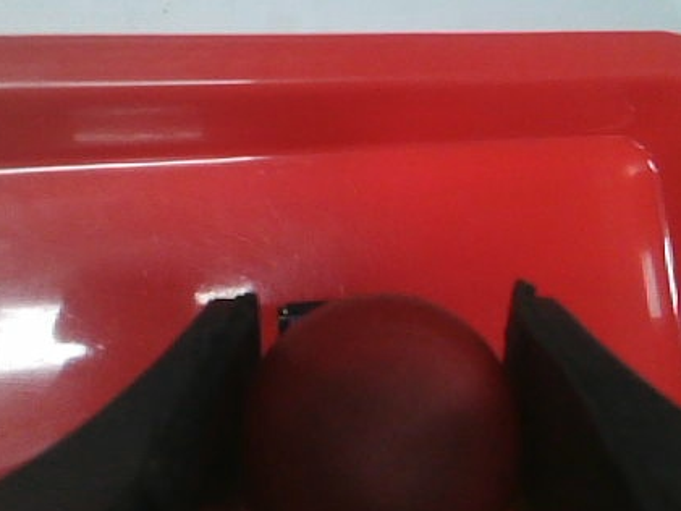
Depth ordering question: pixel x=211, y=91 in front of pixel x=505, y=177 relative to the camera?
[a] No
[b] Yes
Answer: [b]
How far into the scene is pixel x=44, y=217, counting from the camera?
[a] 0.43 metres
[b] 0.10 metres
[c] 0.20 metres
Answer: [c]
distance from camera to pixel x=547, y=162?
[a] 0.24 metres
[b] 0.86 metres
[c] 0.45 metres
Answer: [a]
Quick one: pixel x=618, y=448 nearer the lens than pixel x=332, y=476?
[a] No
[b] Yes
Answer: [b]
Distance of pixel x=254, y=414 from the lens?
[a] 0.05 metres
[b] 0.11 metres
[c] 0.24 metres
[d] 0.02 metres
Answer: [b]
